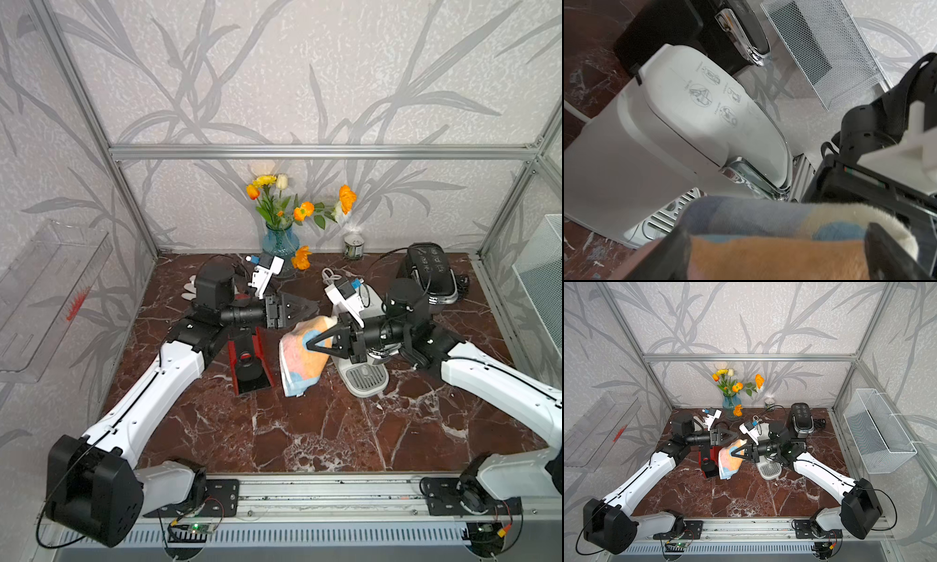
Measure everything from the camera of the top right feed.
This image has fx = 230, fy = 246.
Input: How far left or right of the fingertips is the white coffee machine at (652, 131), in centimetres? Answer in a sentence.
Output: To line the gripper up with the white coffee machine at (652, 131), it needs to move 10.6 centimetres to the left.
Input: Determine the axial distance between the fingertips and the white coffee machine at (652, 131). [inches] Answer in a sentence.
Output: Depth-wise, along the approach, the white coffee machine at (652, 131) lies in front of the fingers by 4.0 inches.
